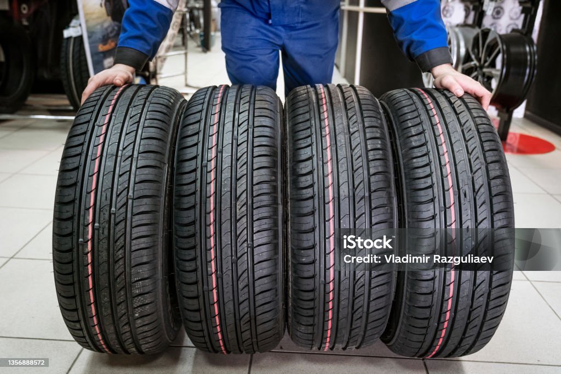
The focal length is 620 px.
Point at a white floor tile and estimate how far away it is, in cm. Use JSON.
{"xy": [330, 364], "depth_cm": 153.5}
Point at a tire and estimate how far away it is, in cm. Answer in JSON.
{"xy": [450, 201], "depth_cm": 135.7}
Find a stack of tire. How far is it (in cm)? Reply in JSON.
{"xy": [275, 219], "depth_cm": 137.1}
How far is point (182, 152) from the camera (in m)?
1.40
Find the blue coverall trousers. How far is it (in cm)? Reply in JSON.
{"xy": [272, 39], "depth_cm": 184.0}
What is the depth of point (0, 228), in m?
2.19
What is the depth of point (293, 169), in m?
1.39
